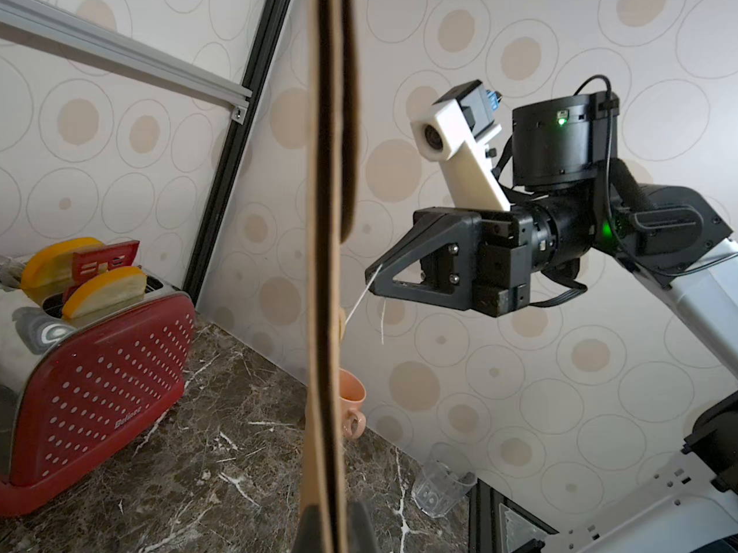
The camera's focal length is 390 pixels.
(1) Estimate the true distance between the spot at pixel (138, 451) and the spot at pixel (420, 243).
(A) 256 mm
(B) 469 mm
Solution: (B) 469 mm
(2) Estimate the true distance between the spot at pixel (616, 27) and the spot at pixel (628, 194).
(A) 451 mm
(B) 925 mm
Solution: (A) 451 mm
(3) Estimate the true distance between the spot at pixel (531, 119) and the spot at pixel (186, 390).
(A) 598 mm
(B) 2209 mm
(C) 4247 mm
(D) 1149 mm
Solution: (A) 598 mm
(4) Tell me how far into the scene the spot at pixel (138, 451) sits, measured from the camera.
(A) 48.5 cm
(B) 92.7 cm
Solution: (A) 48.5 cm
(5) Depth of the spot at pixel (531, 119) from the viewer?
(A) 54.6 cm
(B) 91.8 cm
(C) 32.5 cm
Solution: (C) 32.5 cm
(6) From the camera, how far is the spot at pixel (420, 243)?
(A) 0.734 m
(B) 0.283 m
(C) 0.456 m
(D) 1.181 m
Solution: (B) 0.283 m
